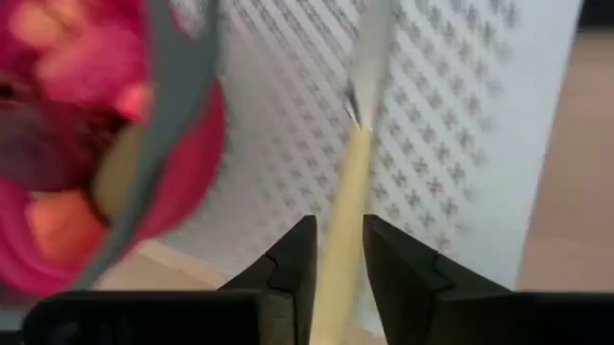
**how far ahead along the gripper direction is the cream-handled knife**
2.6cm

